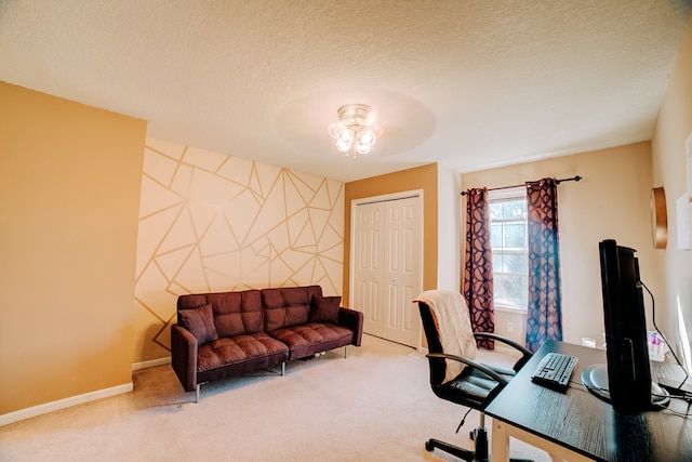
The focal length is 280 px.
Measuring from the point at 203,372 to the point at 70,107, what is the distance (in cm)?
254

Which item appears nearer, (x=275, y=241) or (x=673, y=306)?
(x=673, y=306)

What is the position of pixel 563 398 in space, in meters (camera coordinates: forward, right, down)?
(1.19, 0.91, 0.70)

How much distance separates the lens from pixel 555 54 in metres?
1.73

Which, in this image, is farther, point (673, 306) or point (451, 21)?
point (673, 306)

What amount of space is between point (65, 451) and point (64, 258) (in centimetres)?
140

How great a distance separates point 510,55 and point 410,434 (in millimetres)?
2652

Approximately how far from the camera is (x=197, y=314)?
9.36ft

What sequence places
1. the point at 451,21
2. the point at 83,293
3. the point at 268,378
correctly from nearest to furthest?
the point at 451,21
the point at 83,293
the point at 268,378

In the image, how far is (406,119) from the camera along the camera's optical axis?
8.62ft

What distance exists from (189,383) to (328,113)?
2.57 m

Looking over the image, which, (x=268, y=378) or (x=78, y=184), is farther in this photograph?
(x=268, y=378)

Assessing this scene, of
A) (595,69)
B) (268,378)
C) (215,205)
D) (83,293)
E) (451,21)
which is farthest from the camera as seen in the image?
(215,205)

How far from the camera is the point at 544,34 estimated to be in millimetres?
1574

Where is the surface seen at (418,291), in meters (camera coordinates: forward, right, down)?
(3.94, 1.01, 0.84)

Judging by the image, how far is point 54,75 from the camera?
81.8 inches

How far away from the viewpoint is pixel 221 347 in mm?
2732

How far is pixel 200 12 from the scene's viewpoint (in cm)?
150

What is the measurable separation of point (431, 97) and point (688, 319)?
2121mm

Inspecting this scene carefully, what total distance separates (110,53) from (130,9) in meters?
0.52

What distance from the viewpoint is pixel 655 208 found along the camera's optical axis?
2.14 m

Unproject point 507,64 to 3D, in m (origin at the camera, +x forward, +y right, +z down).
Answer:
(1.83, 1.04, -1.07)

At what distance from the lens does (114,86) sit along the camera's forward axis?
7.23 feet
